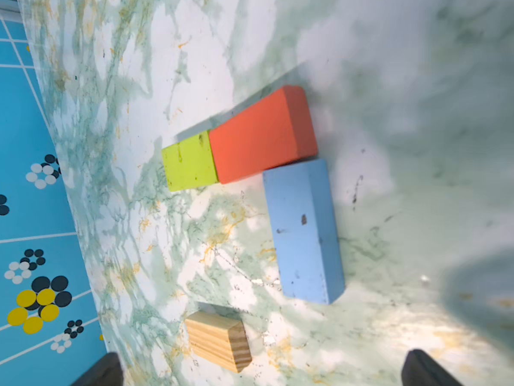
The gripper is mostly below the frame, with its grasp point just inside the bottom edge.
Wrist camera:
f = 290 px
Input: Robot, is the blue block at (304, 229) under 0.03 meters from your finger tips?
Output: nope
